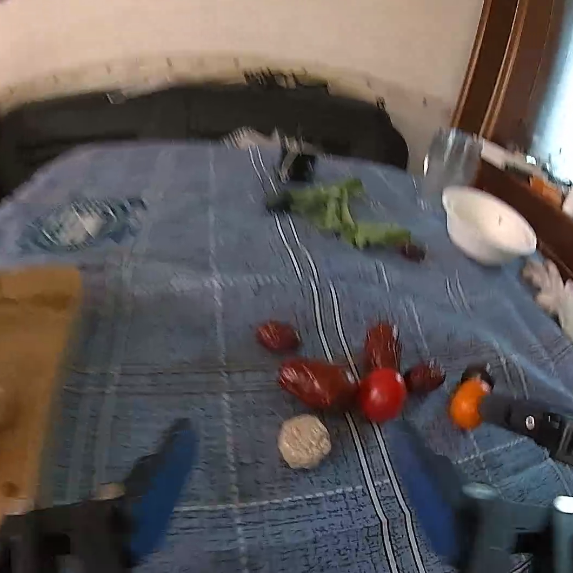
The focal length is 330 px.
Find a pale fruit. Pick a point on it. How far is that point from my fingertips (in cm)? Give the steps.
Where the fingertips would meet: at (293, 422), depth ≈ 13.1 cm
Pale fruit: at (304, 441), depth ≈ 15.8 cm
Forward = object depth − fingertip depth = 15.8 − 13.1 = 2.7 cm
Right of the fingertips ≈ 0.5 cm
Down from the fingertips ≈ 1.7 cm
Total distance = √(forward² + right² + down²) = √(2.7² + 0.5² + 1.7²) = 3.2 cm
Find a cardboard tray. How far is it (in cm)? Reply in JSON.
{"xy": [41, 317], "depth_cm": 19.1}
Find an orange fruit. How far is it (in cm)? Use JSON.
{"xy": [465, 408], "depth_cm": 18.3}
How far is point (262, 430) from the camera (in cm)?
17.6
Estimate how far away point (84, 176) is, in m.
0.385
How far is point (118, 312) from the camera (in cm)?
21.6
